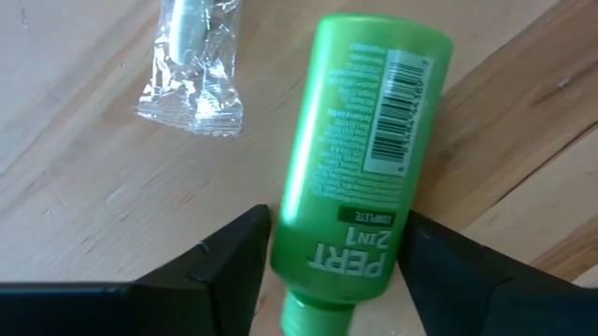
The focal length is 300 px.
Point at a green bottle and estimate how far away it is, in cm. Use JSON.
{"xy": [380, 56], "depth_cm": 7.5}
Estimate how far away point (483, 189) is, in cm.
10.9
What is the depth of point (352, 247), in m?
0.084
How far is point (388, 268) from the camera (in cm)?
8.9
